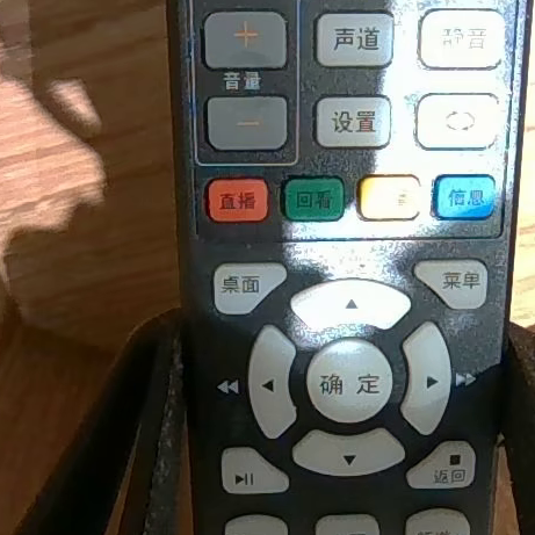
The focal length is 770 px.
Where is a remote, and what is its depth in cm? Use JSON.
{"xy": [346, 37], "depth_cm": 8.9}
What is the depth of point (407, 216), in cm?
9.6
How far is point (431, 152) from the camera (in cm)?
9.4
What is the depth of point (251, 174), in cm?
9.4
